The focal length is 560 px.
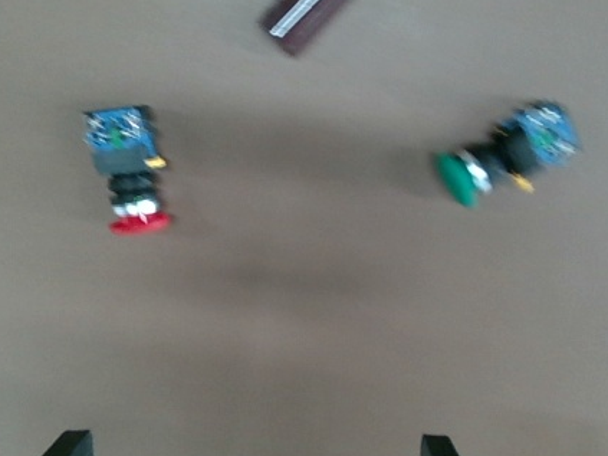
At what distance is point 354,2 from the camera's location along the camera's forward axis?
0.340 metres

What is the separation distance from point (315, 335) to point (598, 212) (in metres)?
0.213

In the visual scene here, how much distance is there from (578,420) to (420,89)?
0.283m

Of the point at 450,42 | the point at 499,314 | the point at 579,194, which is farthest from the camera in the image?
the point at 499,314

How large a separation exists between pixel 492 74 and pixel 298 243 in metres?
0.166

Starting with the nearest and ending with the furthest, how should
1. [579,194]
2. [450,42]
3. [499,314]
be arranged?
[450,42]
[579,194]
[499,314]

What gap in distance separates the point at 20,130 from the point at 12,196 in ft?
0.152

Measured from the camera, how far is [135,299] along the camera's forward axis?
39.6 cm

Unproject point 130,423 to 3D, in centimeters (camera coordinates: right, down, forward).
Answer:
(-13.5, 15.2, 42.6)

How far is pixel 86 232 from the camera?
382 millimetres

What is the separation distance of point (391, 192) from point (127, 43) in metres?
0.193

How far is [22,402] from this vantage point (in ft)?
1.379

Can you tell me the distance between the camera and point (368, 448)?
0.432 metres

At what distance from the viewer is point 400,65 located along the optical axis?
1.149 ft

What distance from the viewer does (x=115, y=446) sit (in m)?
0.432

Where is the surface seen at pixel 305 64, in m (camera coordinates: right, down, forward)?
(0.001, -0.102, 0.350)

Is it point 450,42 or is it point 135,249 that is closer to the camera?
point 450,42

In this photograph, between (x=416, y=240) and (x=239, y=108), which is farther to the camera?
(x=416, y=240)

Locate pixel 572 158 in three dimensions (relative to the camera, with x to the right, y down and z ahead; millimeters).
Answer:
(177, -45, 367)

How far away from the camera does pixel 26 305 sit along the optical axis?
39.8cm

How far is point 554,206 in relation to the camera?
376mm

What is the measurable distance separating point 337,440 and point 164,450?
5.38 inches
